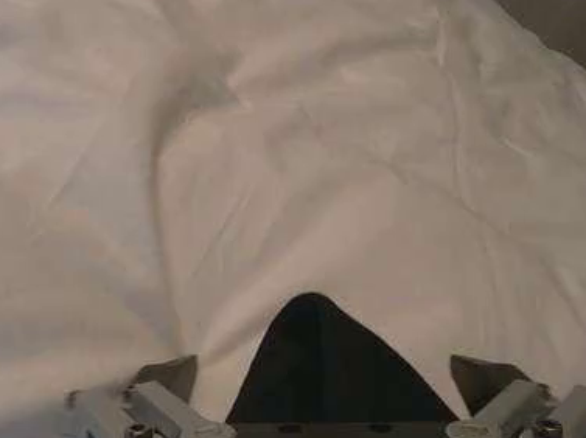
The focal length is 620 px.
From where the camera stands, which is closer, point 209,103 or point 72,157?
point 72,157

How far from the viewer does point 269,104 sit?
0.346m

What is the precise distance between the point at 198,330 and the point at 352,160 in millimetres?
166

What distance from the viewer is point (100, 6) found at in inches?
12.66

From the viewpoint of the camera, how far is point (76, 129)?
237mm

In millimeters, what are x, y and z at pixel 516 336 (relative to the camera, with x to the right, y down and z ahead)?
(110, 58, 301)

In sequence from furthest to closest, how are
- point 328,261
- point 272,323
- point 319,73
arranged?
point 319,73 > point 328,261 > point 272,323

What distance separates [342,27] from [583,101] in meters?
0.695

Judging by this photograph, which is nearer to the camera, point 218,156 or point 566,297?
point 218,156

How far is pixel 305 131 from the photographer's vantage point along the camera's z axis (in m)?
0.338

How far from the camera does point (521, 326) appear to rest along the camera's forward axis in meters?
0.310

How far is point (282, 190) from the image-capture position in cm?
28.1

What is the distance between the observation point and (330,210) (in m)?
0.289

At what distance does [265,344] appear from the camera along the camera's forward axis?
20.7 centimetres

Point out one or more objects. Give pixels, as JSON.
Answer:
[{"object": "shirt", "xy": [319, 354]}]

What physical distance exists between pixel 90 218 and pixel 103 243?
0.011m

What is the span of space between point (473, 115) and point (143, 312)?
0.406 meters

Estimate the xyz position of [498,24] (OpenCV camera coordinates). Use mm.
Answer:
(362, -344, 1087)
